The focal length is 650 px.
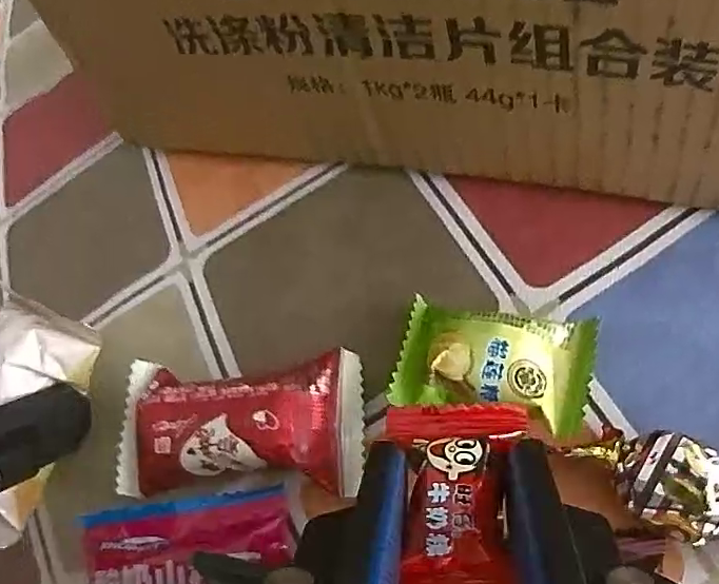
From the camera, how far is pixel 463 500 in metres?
0.107

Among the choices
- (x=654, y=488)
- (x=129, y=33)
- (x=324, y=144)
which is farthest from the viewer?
(x=324, y=144)

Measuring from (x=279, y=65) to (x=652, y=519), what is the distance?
132 millimetres

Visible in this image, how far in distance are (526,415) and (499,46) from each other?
0.252 feet

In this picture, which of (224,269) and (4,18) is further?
(4,18)

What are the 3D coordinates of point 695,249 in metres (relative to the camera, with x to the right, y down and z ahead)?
(0.084, -0.011, 0.148)

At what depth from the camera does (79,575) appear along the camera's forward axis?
0.499ft

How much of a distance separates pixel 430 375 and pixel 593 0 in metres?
0.083

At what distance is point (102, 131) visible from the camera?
23.8 centimetres

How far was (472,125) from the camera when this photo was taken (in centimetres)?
15.1

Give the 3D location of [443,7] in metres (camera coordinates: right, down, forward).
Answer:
(0.015, -0.057, 0.121)

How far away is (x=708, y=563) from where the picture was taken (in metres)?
0.113

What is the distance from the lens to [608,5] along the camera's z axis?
4.14 inches

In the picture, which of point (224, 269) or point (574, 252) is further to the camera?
point (224, 269)

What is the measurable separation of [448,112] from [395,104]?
13 millimetres

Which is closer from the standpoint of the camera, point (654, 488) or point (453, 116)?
point (654, 488)

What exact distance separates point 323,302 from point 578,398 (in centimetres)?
7.1

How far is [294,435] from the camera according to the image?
0.137 meters

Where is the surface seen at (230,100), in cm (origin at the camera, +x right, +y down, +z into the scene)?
(-3.7, -5.3, 17.4)

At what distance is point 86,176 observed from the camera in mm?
226

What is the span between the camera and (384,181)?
0.184 meters

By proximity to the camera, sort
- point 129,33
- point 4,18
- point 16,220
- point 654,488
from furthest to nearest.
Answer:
point 4,18 > point 16,220 > point 129,33 > point 654,488

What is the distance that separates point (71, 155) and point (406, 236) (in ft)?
0.485
